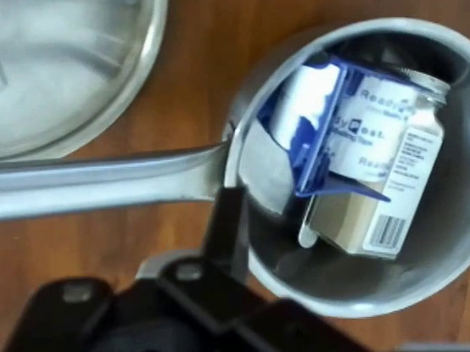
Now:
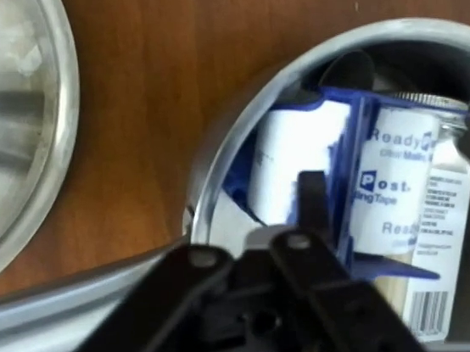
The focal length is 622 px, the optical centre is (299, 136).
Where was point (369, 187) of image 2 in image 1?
[354, 130]
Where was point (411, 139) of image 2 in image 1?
[391, 102]
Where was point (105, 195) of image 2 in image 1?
[169, 102]
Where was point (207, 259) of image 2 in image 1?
on the gripper
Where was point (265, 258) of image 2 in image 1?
on the gripper
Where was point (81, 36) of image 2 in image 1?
out of view
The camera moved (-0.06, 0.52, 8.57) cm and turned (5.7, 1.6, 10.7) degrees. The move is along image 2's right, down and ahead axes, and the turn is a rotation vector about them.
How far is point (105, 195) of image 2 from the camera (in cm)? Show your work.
Same point in image 1: (169, 102)
Lens distortion: small
With the camera's turn undone = (169, 102) rotated by (-5.7, -1.6, -10.7) degrees = (152, 190)
Disparity in x = 152 - 105 = 47 px
Pixels from centre = 152 - 299 = -147 px
Depth = (focal length · move right - pixels from centre · move ahead) / disparity = (622 · (-0.06) - (-147) · 8.57) / 47 = (-37.32 - (-1259.79)) / 47 = 1222.47 / 47 = 26.0 cm
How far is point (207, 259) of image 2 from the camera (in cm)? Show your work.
Same point in image 1: it moves with the camera, so can't triangulate
Depth by eye ≈ 11.6 cm
